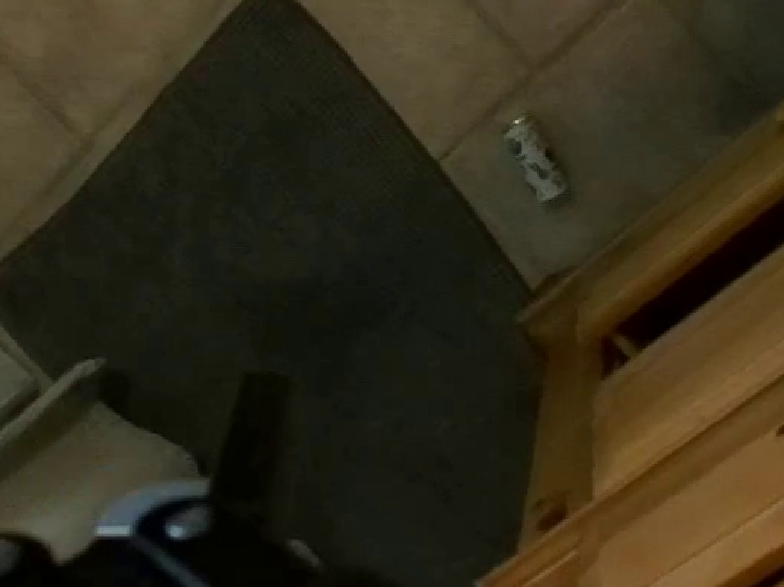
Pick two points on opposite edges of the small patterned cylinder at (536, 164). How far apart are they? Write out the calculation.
Physical size ≈ 11.9 cm
Opposite edges: (512, 119), (559, 204)
Size in pixels = √((559 − 512)² + (204 − 119)²) = 97 px
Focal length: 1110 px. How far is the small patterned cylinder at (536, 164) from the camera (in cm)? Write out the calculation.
Distance = focal length × physical size ÷ size in pixels = 1110 × 11.9 ÷ 97 = 136.2 cm
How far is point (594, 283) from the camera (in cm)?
124.6
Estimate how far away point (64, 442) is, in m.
1.419
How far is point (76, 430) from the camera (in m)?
1.449
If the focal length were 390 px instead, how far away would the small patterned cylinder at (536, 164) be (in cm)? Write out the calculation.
Distance = focal length × physical size ÷ size in pixels = 390 × 11.9 ÷ 97 = 47.8 cm
